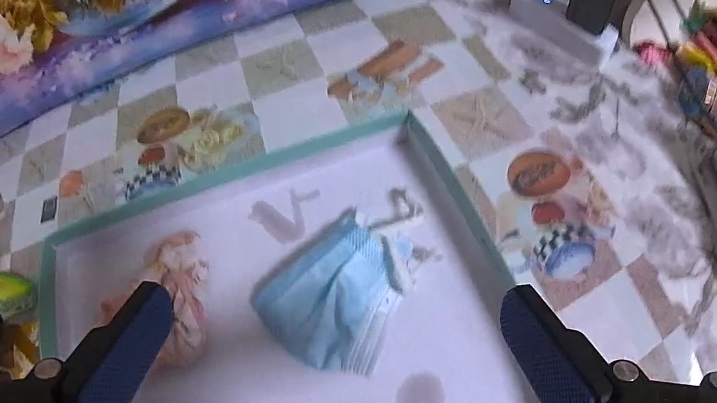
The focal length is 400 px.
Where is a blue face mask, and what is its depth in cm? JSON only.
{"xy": [326, 306], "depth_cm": 20.1}
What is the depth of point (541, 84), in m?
0.305
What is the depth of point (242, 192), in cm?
27.2
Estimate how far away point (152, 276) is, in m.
0.216
